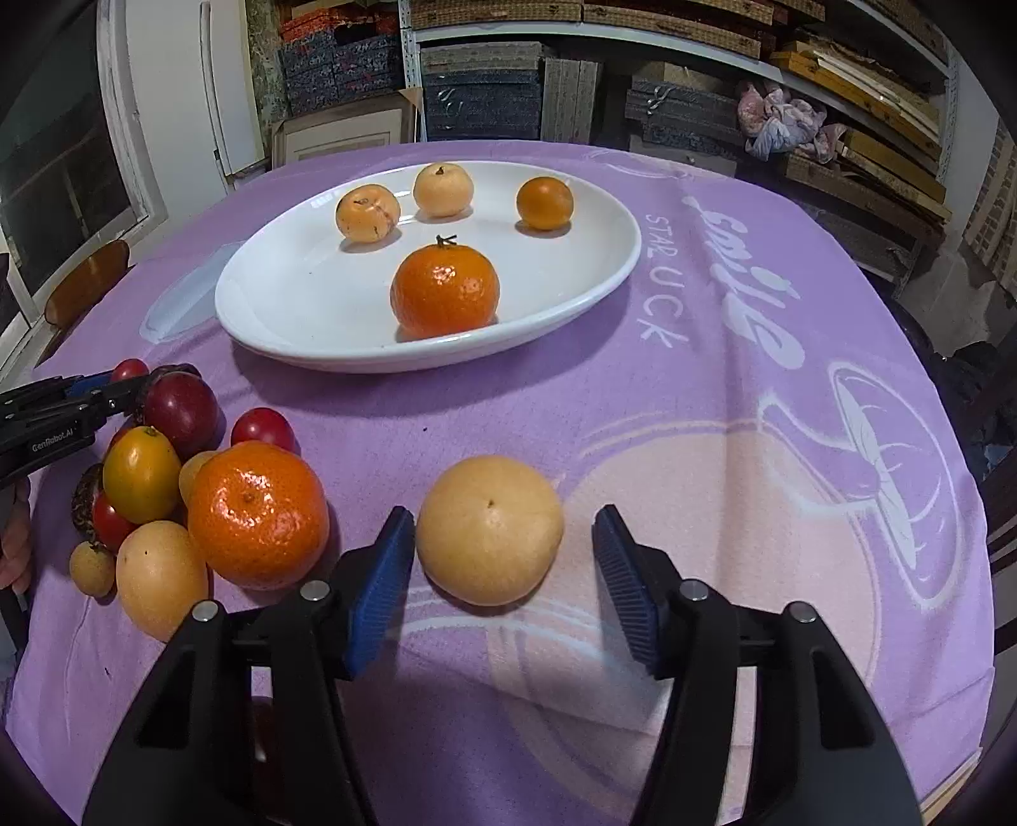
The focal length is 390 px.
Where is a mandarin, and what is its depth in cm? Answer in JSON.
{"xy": [443, 290], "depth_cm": 14.7}
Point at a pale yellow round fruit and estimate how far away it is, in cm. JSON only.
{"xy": [490, 528], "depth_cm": 9.8}
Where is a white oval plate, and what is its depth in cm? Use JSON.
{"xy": [299, 299], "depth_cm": 20.6}
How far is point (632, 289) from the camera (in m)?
0.21
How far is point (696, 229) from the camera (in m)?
0.27
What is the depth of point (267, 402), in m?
0.16
